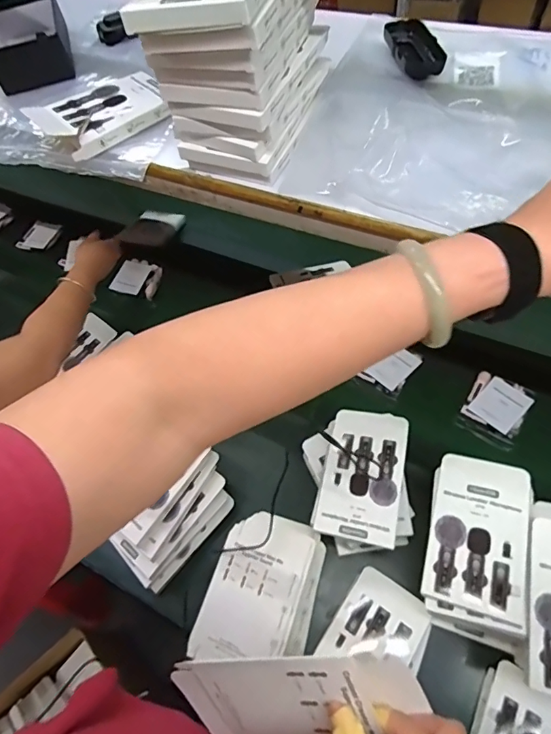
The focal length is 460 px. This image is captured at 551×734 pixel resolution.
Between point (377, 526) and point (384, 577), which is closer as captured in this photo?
point (377, 526)

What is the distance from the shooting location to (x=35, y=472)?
205 mm

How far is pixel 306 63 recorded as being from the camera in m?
0.434

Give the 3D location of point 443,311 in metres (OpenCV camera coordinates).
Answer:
(0.098, -0.033, 0.268)

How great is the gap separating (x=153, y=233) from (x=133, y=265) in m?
0.096

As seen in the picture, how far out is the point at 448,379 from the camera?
3.095ft

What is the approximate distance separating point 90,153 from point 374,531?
575 millimetres

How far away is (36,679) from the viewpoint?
1.116 metres

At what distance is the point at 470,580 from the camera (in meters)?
0.537

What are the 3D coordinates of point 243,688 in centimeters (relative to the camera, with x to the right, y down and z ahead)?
(-2.4, 24.4, 37.5)

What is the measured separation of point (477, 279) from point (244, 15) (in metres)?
0.241

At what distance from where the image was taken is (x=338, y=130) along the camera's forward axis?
475 millimetres

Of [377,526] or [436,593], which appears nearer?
[436,593]

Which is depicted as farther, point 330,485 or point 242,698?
point 330,485

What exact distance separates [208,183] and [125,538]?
0.494 m

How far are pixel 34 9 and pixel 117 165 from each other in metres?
0.454

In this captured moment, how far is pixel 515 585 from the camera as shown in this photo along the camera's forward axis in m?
0.518

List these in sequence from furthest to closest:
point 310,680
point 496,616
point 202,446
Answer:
point 496,616 → point 310,680 → point 202,446

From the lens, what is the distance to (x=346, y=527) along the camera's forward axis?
0.607 meters

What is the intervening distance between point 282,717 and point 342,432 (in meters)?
0.349

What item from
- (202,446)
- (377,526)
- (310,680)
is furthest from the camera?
(377,526)

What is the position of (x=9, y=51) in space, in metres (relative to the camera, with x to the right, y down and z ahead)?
(-0.363, -0.431, 0.605)

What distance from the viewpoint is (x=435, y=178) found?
436 mm
